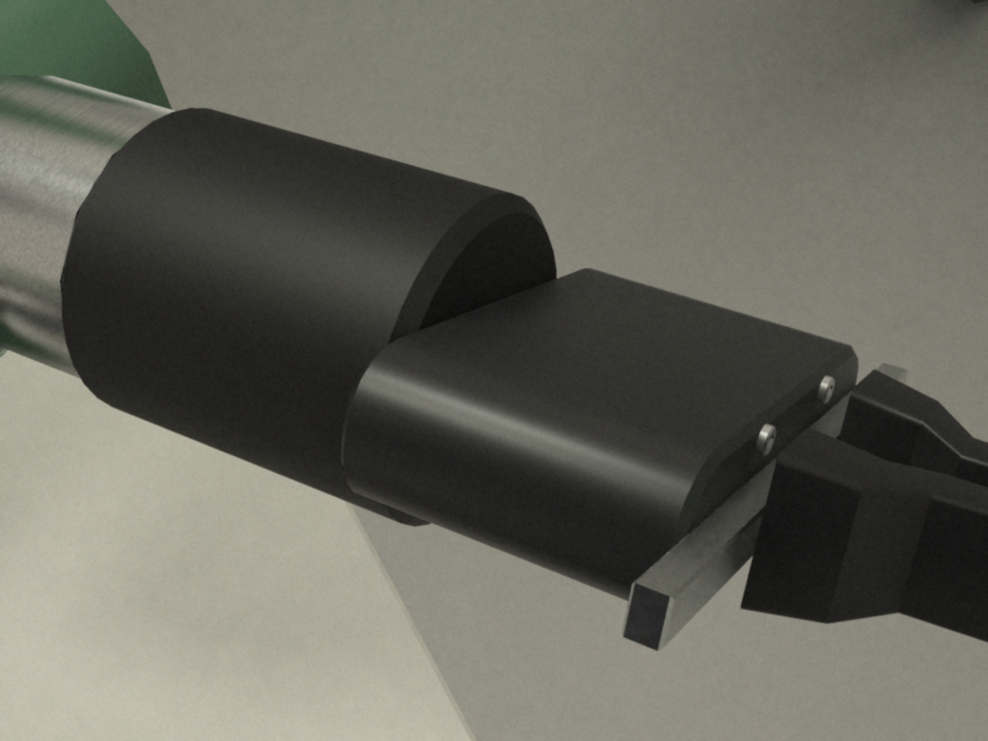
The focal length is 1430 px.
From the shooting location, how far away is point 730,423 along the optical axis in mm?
221

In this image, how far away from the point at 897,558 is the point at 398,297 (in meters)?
0.091

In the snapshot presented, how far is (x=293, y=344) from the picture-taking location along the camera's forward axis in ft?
0.812

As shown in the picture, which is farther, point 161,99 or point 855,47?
point 855,47

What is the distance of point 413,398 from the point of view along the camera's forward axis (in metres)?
0.222

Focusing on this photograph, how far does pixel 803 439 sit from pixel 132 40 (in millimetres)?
193

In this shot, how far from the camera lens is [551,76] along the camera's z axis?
1.909m

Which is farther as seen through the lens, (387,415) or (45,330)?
(45,330)

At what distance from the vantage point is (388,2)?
205.1 centimetres

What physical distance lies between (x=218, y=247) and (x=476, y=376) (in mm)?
61

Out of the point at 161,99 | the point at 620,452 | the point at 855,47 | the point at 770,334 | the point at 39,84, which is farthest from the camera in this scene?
the point at 855,47

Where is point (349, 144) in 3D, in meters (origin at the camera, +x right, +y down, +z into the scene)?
(-0.181, -0.284, 1.797)

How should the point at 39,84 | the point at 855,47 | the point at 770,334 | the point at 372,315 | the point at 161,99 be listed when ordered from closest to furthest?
the point at 372,315
the point at 770,334
the point at 39,84
the point at 161,99
the point at 855,47

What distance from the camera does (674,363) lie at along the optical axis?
0.244m

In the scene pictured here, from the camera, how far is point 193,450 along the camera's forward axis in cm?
48.9

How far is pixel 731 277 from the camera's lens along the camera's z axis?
1.609 metres

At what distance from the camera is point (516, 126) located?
182.4 cm

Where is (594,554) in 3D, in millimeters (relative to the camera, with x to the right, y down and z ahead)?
(15, 27, 210)

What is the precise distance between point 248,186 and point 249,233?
0.011 metres

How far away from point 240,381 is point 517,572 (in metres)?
1.071

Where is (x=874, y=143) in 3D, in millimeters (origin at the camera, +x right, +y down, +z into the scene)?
(478, -285, 1797)

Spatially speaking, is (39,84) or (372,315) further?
(39,84)

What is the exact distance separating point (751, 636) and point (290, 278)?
107.1 centimetres
